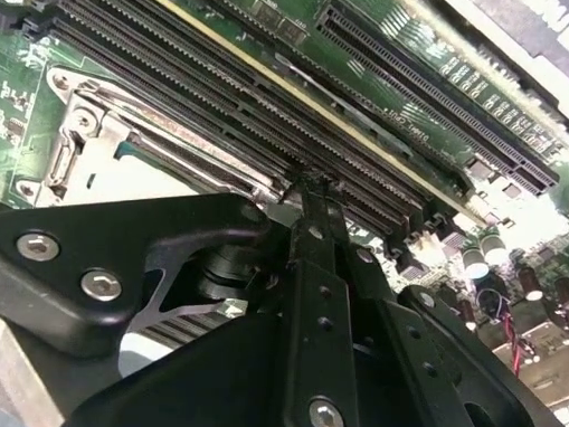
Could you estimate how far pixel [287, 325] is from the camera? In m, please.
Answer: Roughly 0.079m from the viewpoint.
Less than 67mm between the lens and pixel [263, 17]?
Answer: No
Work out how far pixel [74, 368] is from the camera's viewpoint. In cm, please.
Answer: Maybe 6.7cm.
